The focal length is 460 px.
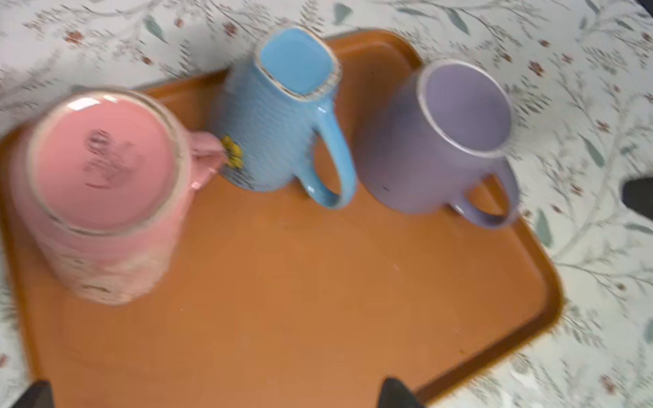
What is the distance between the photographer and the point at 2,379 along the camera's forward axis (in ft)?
0.822

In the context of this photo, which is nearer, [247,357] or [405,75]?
[247,357]

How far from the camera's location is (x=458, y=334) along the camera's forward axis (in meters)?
0.379

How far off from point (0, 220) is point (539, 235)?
424 millimetres

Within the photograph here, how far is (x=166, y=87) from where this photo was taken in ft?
1.119

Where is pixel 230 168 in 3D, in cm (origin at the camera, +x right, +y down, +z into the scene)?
(-7.1, -2.5, 32.8)

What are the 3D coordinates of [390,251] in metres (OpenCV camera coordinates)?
(0.043, 0.031, 0.380)

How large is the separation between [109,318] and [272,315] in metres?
0.110

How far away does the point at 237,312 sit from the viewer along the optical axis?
318 millimetres

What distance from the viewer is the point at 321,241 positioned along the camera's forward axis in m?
0.360

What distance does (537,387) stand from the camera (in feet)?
1.292

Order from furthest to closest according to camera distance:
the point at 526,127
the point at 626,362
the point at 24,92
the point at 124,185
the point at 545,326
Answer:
the point at 526,127, the point at 626,362, the point at 545,326, the point at 24,92, the point at 124,185

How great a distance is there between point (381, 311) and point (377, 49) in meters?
0.227

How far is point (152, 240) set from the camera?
200mm

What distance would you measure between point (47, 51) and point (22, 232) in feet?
0.476

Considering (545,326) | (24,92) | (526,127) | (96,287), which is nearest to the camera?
(96,287)

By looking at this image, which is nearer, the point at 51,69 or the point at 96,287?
the point at 96,287

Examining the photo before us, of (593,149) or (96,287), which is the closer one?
(96,287)

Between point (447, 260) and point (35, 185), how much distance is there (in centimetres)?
30.8

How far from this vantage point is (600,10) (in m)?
0.596

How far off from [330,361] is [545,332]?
0.162 m

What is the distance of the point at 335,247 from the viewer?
0.362 metres

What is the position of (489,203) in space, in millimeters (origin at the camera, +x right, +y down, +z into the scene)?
(128, -4, 431)
